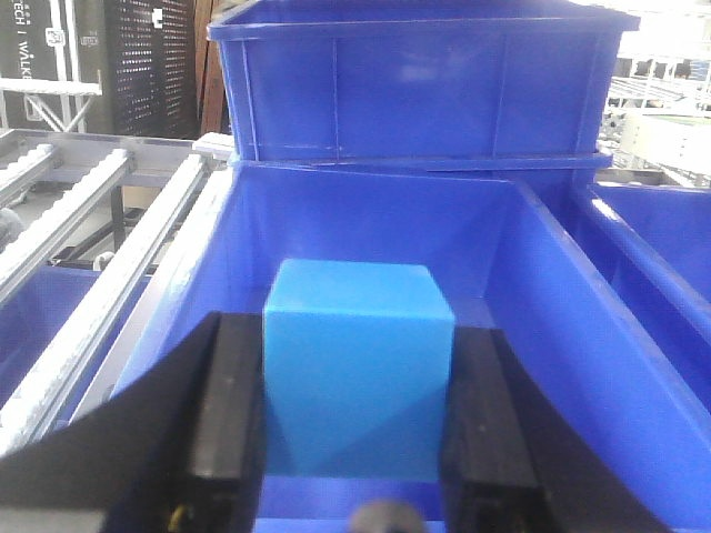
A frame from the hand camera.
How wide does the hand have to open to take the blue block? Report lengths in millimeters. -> 34
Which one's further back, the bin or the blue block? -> bin
